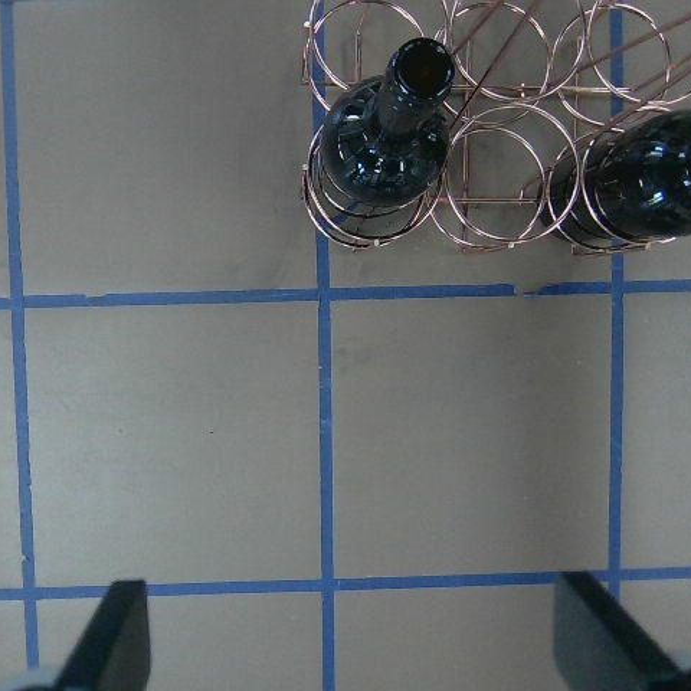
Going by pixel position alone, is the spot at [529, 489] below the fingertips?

no

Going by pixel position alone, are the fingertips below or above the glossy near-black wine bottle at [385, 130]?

below

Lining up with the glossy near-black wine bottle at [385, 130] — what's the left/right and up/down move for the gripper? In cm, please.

3.1 cm right; 14.9 cm up

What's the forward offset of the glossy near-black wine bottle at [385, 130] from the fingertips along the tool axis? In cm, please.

18.3 cm

